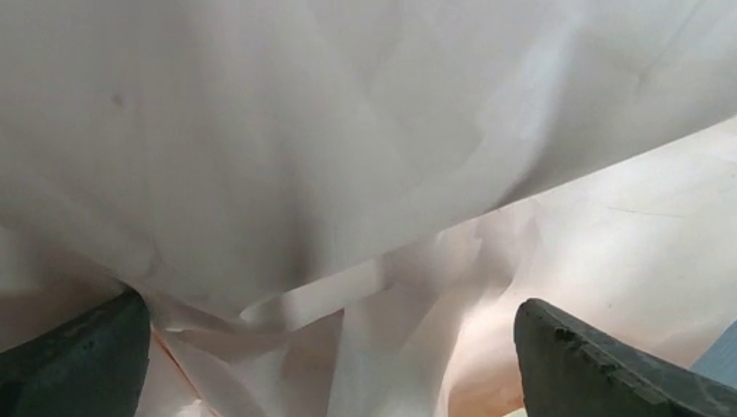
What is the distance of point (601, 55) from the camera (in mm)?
167

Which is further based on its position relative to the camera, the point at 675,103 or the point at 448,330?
the point at 675,103

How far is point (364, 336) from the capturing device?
5.93 inches

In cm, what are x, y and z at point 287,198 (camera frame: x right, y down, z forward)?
(-1.8, -0.2, 13.8)

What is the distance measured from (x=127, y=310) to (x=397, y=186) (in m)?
0.067

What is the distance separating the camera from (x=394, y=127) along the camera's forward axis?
14.5 centimetres

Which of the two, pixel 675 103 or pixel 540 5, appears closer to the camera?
pixel 540 5

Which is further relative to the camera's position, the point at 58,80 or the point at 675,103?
the point at 675,103

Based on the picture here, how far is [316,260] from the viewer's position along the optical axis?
145 mm

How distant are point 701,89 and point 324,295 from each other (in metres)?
0.125

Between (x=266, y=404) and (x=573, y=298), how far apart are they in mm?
95

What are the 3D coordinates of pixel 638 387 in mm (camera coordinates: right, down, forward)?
(38, 25, 88)

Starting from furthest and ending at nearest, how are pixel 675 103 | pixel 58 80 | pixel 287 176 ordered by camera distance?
pixel 675 103 → pixel 287 176 → pixel 58 80

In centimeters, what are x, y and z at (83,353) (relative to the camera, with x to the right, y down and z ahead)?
(-5.1, 2.6, 10.8)

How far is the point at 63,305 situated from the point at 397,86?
0.087m

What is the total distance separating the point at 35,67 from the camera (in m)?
0.110

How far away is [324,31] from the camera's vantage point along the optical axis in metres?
0.130

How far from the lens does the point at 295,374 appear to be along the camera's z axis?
0.147 m

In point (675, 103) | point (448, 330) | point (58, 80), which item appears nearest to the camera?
point (58, 80)

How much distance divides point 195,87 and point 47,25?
2.8 centimetres

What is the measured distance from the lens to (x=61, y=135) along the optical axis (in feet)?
0.379

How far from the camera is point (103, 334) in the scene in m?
0.118

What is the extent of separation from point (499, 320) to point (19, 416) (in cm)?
12.0
